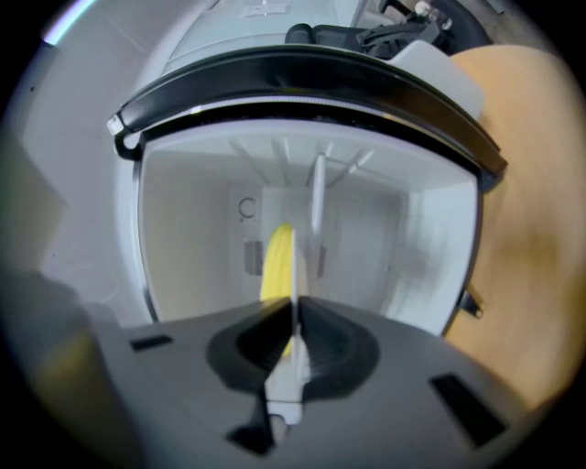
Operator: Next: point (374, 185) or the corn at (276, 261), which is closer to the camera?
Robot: The corn at (276, 261).
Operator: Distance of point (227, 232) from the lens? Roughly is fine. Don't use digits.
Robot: Three hundred one millimetres.
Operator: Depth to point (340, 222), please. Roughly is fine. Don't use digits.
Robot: Three hundred four millimetres.
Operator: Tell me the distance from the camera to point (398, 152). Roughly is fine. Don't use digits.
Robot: Ninety-nine millimetres.
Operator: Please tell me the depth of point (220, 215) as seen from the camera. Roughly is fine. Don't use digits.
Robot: Two hundred sixty-three millimetres.
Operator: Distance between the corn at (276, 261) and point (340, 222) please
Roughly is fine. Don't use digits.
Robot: Two hundred five millimetres.
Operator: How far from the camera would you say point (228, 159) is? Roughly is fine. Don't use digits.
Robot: One hundred forty-one millimetres.
